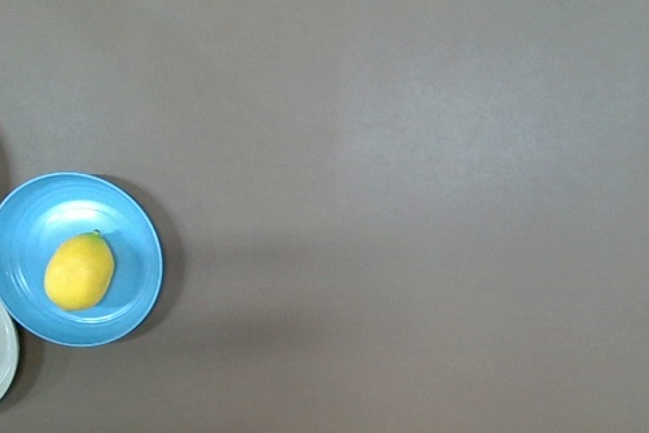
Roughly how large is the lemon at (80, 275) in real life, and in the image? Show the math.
Physical size ≈ 7.4 cm
Opposite edges: (64, 243), (95, 305)
Size in the image = √((95 - 64)² + (305 - 243)²) = 69 px
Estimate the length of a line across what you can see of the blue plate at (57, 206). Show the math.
Physical size ≈ 20.0 cm
Opposite edges: (74, 173), (74, 346)
Size in the image = 346 - 173 = 173 px
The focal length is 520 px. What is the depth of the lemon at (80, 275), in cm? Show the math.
Depth = focal length × physical size / size in the image = 520 × 7.4 / 69 = 55.8 cm
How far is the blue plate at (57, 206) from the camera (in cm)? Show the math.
Depth = focal length × physical size / size in the image = 520 × 20.0 / 173 = 60.1 cm
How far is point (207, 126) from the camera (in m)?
0.582
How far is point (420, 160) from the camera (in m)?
0.586
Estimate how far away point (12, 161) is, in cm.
58.9
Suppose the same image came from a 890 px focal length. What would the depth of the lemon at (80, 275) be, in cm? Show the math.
Depth = focal length × physical size / size in the image = 890 × 7.4 / 69 = 95.4 cm
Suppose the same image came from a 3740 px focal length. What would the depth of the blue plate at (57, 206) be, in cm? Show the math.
Depth = focal length × physical size / size in the image = 3740 × 20.0 / 173 = 432.4 cm
